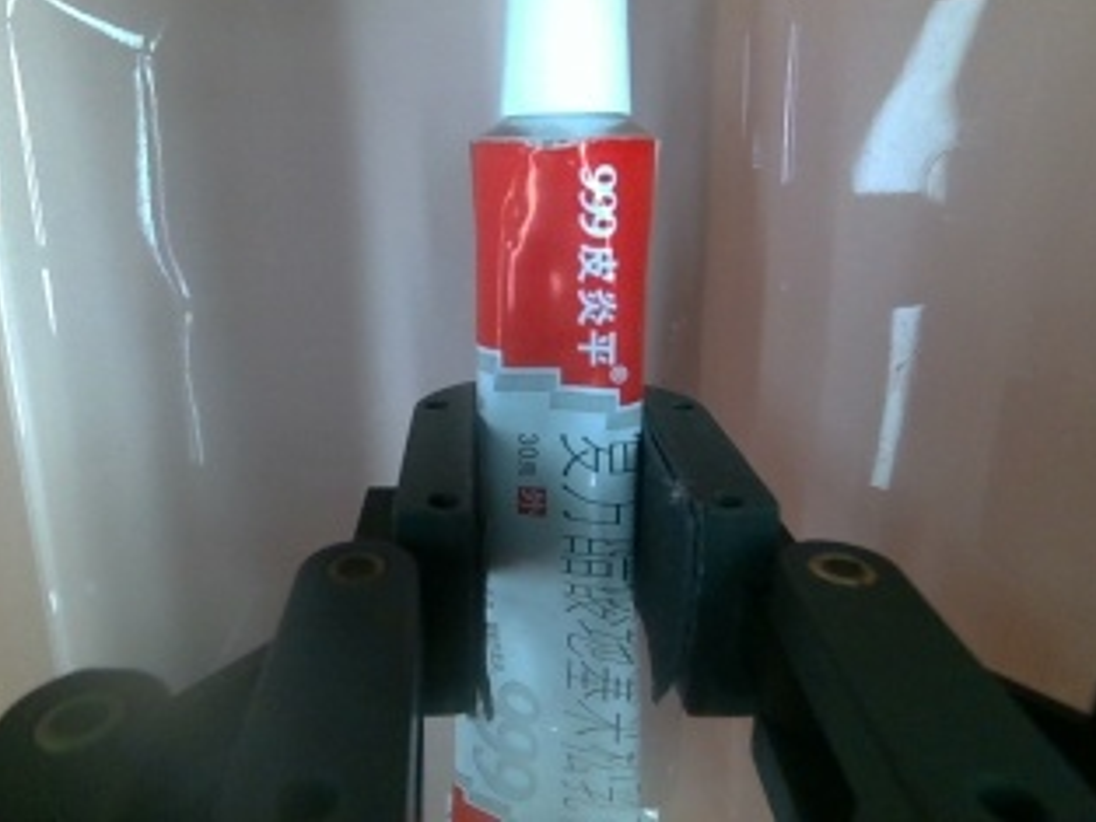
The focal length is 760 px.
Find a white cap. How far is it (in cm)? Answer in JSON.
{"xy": [569, 47], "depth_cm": 8.3}
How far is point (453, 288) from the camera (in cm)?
15.4
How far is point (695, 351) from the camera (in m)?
0.16
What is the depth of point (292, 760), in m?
0.05
